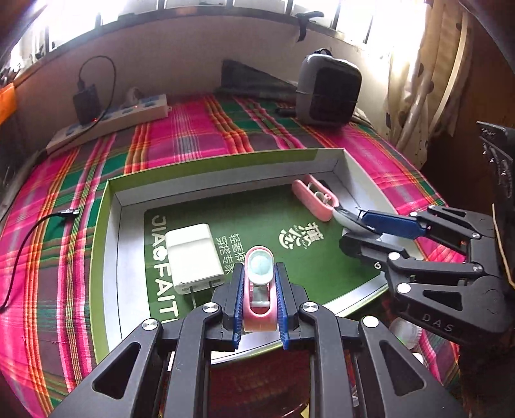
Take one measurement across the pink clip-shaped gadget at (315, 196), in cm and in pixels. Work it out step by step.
Real span ≈ 2.6 cm
Edge pixels: (305, 206), (325, 187)
Apparent span = √((325 − 305)² + (206 − 187)²) = 28 px
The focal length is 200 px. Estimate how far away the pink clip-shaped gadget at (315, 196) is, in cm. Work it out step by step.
Distance from the camera = focal length × real span / apparent span = 200 × 2.6 / 28 = 18.6 cm
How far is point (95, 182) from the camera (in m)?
0.176
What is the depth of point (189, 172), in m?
0.161
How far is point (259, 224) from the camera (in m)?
0.166
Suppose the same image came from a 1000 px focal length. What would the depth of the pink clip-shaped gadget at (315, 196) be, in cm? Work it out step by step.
Distance from the camera = focal length × real span / apparent span = 1000 × 2.6 / 28 = 92.9 cm
